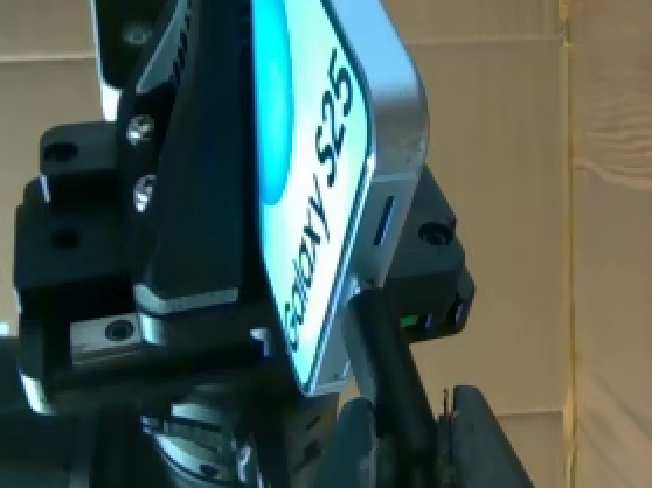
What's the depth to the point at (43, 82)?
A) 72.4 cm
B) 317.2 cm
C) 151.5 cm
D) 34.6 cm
A)
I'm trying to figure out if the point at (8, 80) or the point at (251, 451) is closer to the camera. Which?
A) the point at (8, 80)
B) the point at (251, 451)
B)
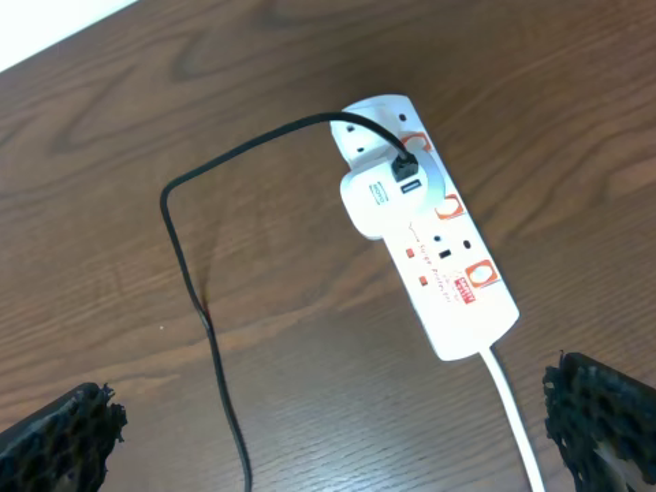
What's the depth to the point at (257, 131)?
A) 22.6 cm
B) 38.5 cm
B)
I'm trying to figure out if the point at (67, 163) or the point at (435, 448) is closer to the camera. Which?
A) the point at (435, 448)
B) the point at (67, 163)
A)
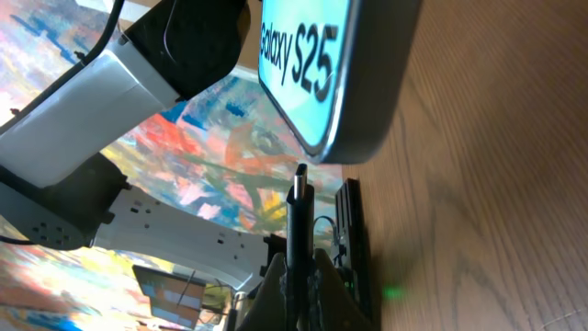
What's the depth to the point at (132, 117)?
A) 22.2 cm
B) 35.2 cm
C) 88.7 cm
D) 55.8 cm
A)
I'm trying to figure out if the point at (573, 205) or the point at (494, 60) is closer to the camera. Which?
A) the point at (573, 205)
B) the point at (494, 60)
A)
